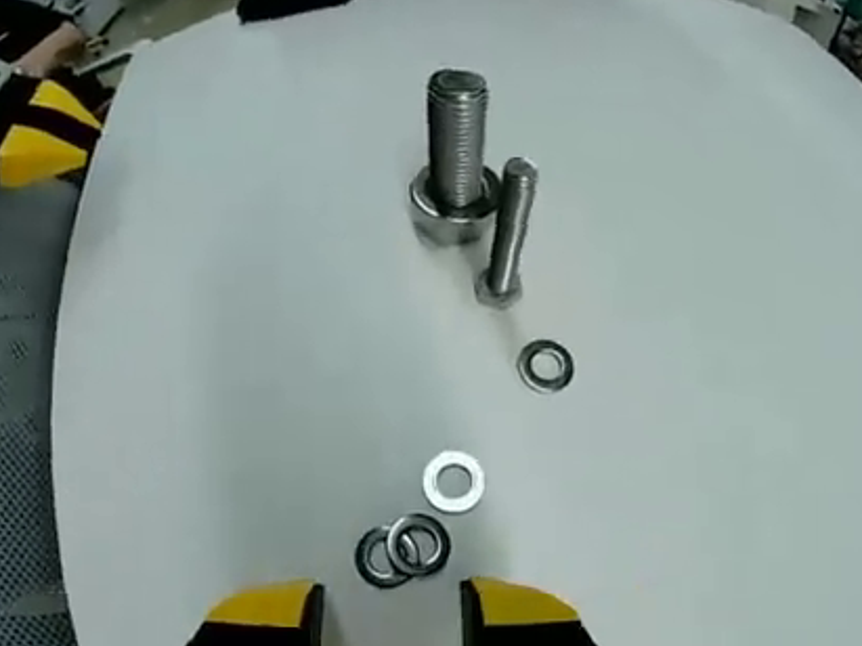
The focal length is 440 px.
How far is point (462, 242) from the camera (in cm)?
16.7
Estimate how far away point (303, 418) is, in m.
0.149
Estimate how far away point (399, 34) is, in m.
0.251
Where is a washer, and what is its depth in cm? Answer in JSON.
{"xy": [451, 460], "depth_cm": 13.7}
